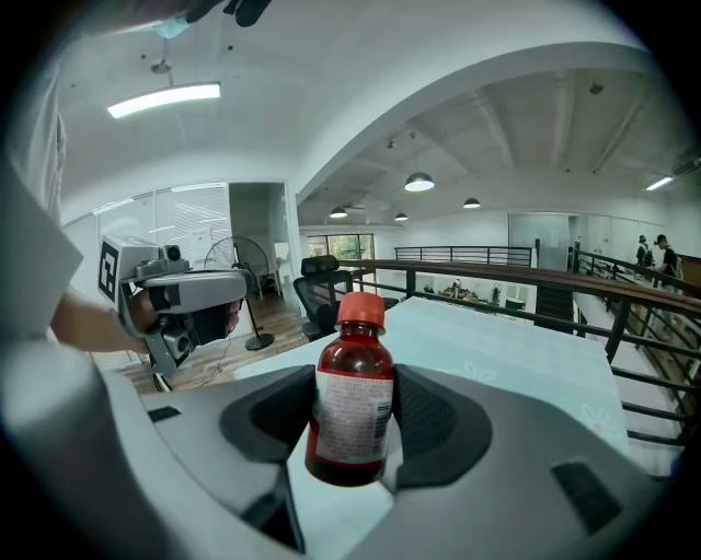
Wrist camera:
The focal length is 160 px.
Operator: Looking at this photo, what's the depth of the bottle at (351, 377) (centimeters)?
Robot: Depth: 7.8 cm.
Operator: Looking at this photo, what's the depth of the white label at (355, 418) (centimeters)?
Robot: Depth: 7.1 cm.
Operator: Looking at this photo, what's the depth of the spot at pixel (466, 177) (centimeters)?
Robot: Depth: 430.8 cm.
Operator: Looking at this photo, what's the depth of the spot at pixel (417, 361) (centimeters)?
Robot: Depth: 47.9 cm.
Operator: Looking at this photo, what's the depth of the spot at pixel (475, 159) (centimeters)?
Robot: Depth: 326.7 cm.
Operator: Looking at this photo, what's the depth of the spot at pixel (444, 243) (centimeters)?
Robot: Depth: 595.0 cm.
